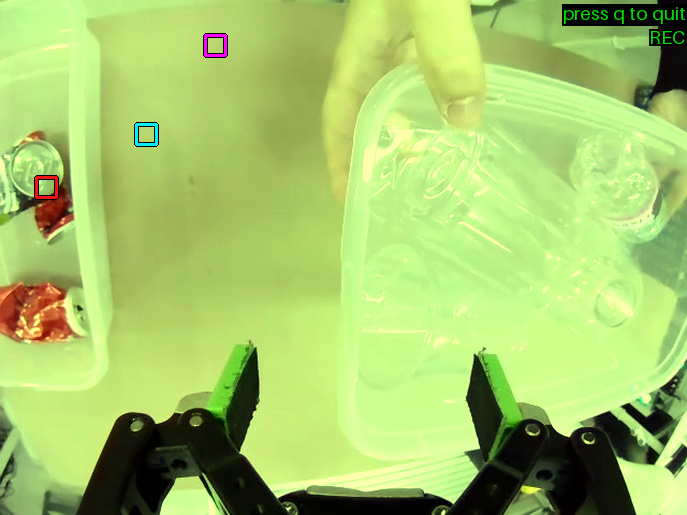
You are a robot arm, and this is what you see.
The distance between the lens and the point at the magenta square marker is 30.9 cm.
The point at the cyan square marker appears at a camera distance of 31.6 cm.
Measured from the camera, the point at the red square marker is 28.0 cm away.
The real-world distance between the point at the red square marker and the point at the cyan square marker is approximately 10.7 cm.
